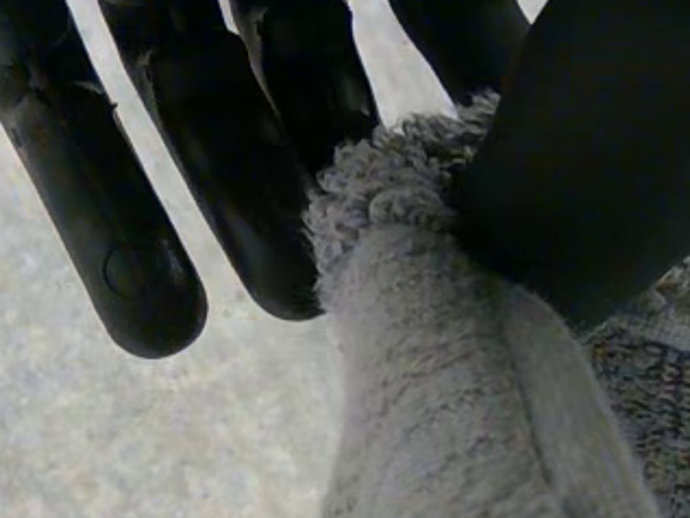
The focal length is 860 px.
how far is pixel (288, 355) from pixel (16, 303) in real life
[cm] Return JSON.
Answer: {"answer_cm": 20.3}
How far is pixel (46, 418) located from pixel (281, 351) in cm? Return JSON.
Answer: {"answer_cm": 18.0}
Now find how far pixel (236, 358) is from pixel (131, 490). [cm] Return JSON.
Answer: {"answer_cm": 12.6}
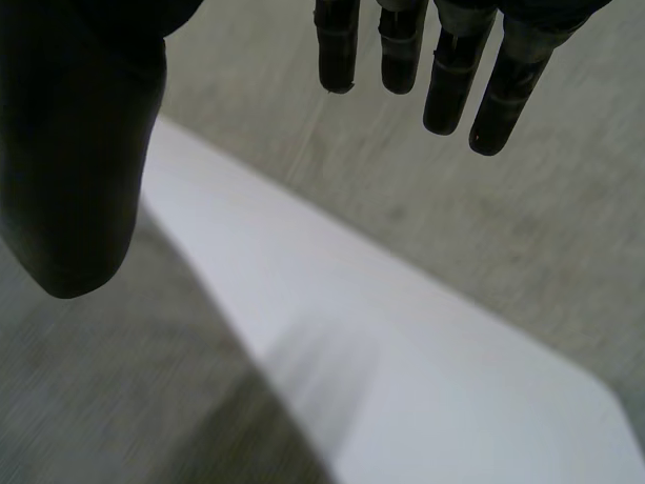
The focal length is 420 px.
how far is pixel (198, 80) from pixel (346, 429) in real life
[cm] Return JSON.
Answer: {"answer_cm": 68.4}
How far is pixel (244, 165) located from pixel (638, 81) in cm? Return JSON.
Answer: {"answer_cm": 62.8}
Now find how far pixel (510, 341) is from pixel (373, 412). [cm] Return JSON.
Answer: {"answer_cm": 35.0}
